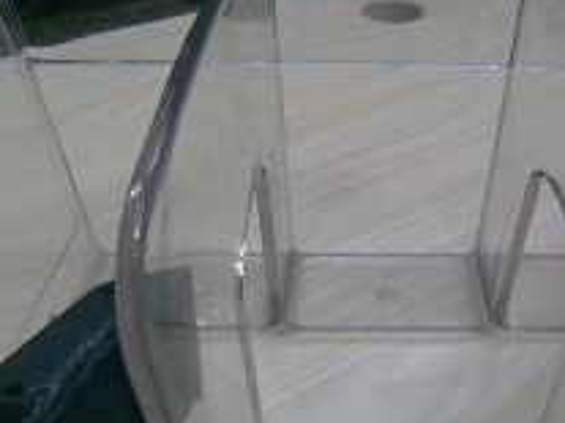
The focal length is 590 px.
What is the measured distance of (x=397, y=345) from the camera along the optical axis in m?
0.208

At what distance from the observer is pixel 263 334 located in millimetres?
218

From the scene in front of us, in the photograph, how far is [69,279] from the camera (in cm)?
25.0

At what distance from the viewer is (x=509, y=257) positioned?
8.35 inches

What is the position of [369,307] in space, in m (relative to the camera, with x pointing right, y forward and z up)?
(0.034, 0.224, -0.037)

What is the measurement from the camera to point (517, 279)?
0.718 feet

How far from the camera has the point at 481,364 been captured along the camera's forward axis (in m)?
0.197

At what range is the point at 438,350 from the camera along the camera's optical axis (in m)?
0.204

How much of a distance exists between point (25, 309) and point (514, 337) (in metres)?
0.184

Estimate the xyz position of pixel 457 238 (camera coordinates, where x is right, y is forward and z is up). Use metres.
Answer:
(0.076, 0.251, -0.012)

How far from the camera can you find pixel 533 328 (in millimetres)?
205

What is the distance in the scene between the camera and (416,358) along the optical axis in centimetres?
20.2

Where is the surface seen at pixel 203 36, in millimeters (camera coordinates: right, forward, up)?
(-12, 98, 27)
